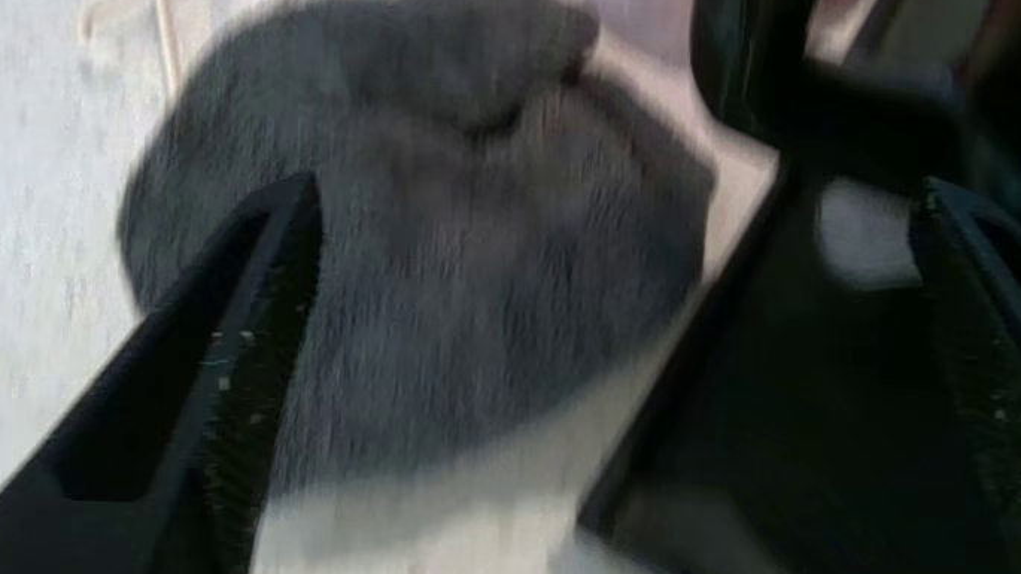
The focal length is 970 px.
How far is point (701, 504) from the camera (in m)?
0.197
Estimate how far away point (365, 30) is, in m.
0.230
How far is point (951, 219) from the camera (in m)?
0.119
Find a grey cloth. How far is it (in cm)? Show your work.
Pixel: (513, 193)
Edges: (267, 17), (547, 406)
Size in pixels = √((547 − 267)² + (406 − 17)²) = 479 px
True size ≈ 10.3 cm
Depth = focal length × true size ÷ size in pixels = 970 × 10.3 ÷ 479 = 20.9 cm
